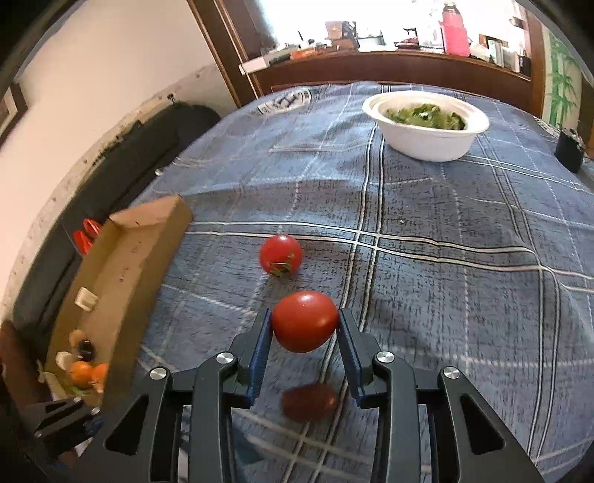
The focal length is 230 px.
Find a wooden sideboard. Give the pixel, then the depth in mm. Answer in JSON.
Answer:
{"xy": [390, 71], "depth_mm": 493}

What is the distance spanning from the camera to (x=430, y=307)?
12.8 cm

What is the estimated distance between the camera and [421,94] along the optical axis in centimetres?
22.3

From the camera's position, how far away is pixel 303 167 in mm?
255

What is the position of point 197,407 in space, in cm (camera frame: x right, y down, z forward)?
(-3.1, 4.5, 5.2)

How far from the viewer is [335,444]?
0.315ft

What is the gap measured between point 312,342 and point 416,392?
58 mm

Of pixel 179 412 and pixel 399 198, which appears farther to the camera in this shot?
pixel 399 198

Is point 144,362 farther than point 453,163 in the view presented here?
No

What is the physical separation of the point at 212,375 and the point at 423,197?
7.86 inches

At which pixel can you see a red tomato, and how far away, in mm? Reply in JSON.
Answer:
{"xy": [304, 320], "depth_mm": 105}

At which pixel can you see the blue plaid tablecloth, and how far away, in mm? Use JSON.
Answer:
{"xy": [446, 260], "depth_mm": 143}

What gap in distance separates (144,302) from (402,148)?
311 mm

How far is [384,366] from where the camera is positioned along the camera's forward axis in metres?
0.072

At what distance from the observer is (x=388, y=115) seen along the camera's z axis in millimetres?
228

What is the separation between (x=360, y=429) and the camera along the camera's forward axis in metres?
0.098

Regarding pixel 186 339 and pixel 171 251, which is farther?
pixel 171 251

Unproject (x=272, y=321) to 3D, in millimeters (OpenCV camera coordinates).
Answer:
(-15, 34, 112)

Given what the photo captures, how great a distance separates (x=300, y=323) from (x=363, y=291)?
2.43 inches

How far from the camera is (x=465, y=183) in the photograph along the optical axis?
0.590 ft
